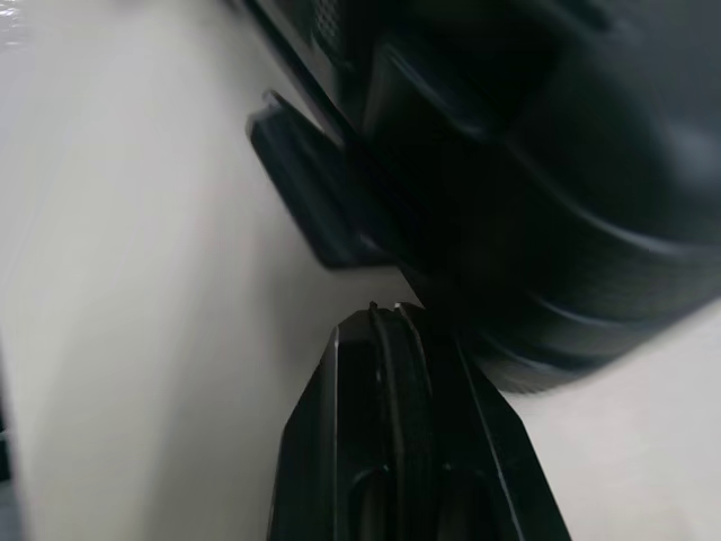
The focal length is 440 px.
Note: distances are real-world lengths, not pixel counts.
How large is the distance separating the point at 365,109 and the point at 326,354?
0.130ft

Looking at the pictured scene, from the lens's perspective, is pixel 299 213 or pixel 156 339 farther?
pixel 156 339

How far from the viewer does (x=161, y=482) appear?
0.301 ft

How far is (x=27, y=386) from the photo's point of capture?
10.5cm

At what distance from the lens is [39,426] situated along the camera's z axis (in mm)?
101

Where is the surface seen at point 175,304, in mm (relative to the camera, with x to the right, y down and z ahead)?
(-47, 8, 112)

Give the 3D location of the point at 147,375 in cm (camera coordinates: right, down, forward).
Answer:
(-5.1, 2.4, 10.5)

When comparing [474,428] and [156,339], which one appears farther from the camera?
[156,339]

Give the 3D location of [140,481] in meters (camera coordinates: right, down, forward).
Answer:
(-0.047, 0.044, 0.093)

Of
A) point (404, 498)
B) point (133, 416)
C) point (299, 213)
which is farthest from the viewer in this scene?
point (133, 416)

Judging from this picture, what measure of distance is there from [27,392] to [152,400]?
32 millimetres

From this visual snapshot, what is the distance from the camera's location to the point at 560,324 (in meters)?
0.063

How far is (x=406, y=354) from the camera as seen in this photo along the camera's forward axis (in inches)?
2.66

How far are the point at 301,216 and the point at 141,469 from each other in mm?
66

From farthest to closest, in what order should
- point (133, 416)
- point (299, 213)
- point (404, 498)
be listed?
1. point (133, 416)
2. point (299, 213)
3. point (404, 498)

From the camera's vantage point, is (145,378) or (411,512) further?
(145,378)

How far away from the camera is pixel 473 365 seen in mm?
68

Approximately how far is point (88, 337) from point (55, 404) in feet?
0.055

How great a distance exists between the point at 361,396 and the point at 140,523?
0.062 meters

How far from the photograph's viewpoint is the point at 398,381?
64 millimetres

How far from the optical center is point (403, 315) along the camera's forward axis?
7.4cm

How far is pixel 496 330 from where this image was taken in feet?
0.227
